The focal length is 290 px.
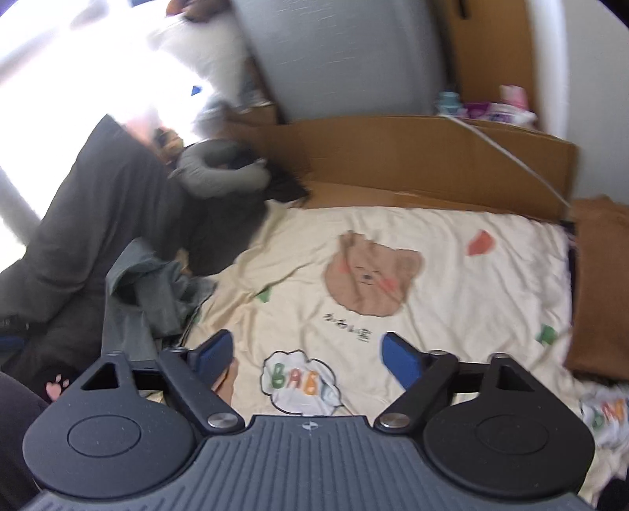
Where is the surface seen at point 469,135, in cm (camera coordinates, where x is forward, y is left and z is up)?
(52.1, -33.6, 28.3)

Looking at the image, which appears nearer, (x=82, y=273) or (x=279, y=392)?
(x=279, y=392)

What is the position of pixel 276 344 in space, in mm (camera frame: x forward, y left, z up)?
(561, 74, -152)

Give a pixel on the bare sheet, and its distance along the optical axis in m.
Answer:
(452, 315), 0.482 m

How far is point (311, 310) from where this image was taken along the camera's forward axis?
591 millimetres

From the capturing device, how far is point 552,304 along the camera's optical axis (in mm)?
404

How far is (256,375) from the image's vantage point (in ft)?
1.727

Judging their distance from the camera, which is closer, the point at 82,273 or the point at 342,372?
the point at 342,372

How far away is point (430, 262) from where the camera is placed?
571 mm

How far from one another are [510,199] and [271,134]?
0.716 m

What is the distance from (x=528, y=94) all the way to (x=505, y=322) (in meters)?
0.674

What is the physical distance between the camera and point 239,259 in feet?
2.395

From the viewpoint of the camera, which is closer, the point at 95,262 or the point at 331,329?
the point at 331,329

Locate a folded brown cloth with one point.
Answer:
(602,287)

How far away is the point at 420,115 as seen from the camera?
579mm

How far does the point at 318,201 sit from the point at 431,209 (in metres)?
0.341

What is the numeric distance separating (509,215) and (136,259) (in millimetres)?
872

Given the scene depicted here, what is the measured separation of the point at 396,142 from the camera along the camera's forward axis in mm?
664

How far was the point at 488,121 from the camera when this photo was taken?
0.494m
